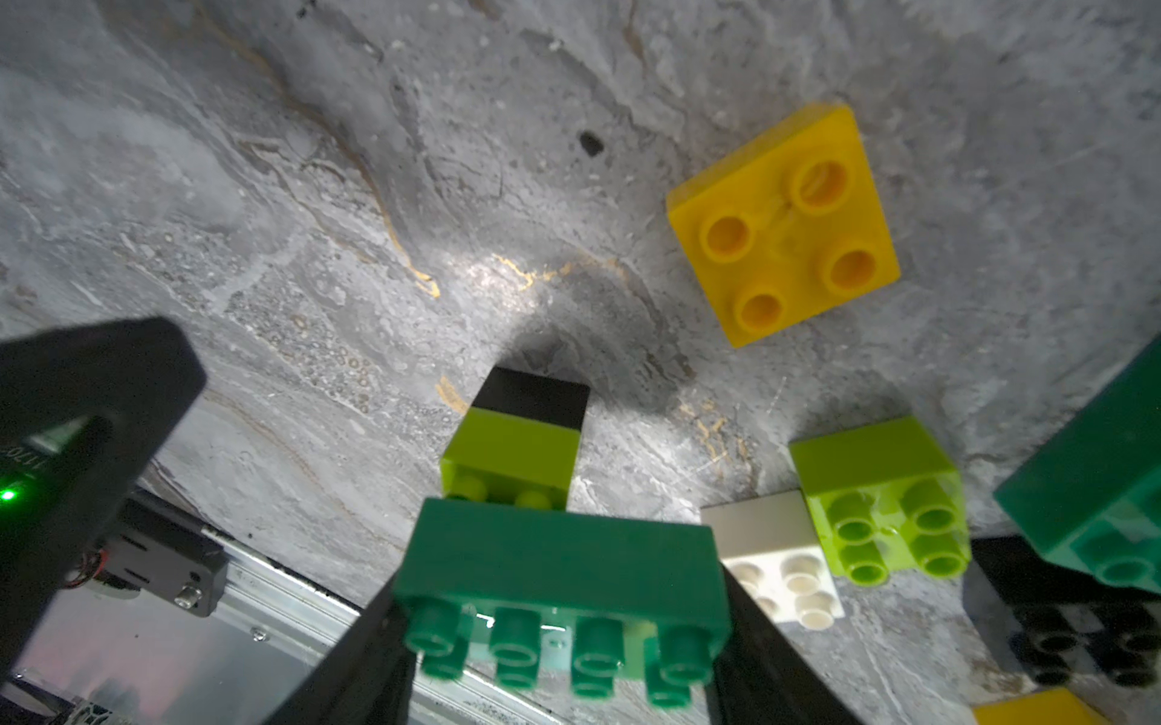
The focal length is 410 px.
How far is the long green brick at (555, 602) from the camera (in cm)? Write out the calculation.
True span ≈ 5.9 cm
Endpoints: (394, 585), (730, 621)
Apparent span = √((730 − 394)² + (621 − 585)²) = 338 px
Depth = focal length × true span ÷ apparent span = 410 × 5.9 ÷ 338 = 7.2 cm
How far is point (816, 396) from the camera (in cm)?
10.6
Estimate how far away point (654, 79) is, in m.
0.079
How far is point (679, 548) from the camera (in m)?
0.077
